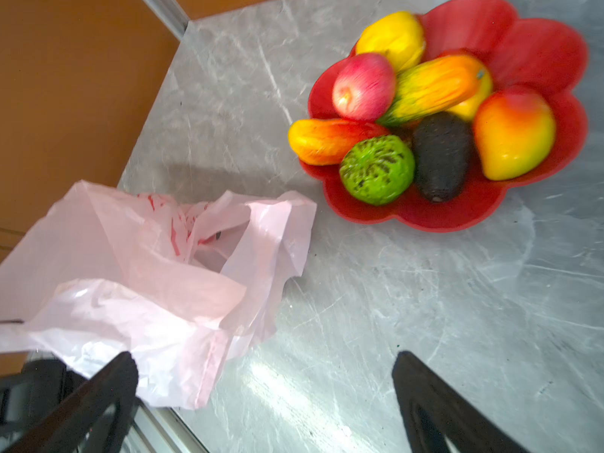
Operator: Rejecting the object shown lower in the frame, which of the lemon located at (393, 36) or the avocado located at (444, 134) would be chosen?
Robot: The lemon.
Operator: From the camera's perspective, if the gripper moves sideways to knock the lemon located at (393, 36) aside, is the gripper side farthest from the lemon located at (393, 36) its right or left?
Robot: Left.
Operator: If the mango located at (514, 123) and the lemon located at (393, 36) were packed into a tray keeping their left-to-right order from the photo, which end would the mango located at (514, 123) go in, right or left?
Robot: Right.
